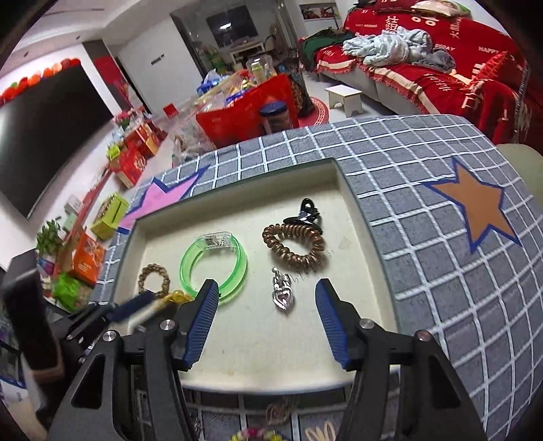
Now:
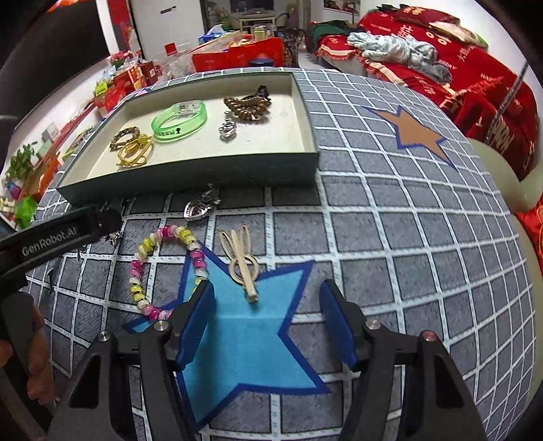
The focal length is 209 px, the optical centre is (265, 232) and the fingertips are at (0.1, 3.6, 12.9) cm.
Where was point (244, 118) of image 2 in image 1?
[298, 266]
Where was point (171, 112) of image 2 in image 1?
[198, 248]
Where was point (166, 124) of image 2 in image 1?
[197, 267]
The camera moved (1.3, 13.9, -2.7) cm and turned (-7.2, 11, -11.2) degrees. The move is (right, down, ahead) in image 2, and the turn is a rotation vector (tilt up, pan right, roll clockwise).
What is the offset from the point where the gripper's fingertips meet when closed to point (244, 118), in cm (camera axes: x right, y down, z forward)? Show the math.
In image 1: (298, 266)
Lens distortion: too large to triangulate
Depth ~ 21.8 cm
Right of the camera ~ -2.5 cm
Down from the camera ~ -13.2 cm
From the fingertips = (right, down, depth) - fingertips = (-2.5, -13.2, 21.8) - (0.1, 3.6, 12.9) = (-2.6, -16.8, 8.9) cm
Between the fingers? no
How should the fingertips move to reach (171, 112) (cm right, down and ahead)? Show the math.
In image 1: (198, 248)
Lens distortion: too large to triangulate
Depth ~ 23.6 cm
Right of the camera ~ -13.1 cm
Down from the camera ~ -16.7 cm
From the fingertips = (right, down, depth) - fingertips = (-13.1, -16.7, 23.6) - (0.1, 3.6, 12.9) = (-13.2, -20.3, 10.7) cm
Between the fingers? no
